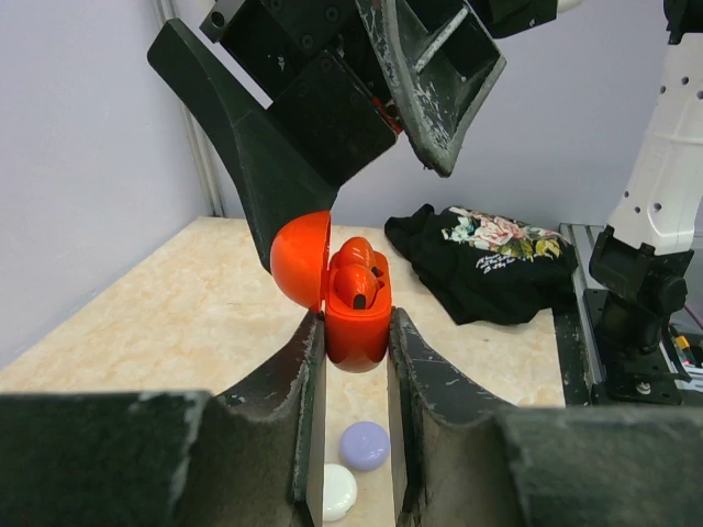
The range from the camera to point (468, 69) is sixteen centimetres.
Between point (423, 159) and point (452, 328), the greater distance from the camera belongs to point (452, 328).
The picture puts point (497, 217) at a depth of seventy-two centimetres.
The straight-line distance between point (411, 176) and point (423, 159) is seventy-two centimetres.
The camera is separated from point (129, 167) by seventy-five centimetres.
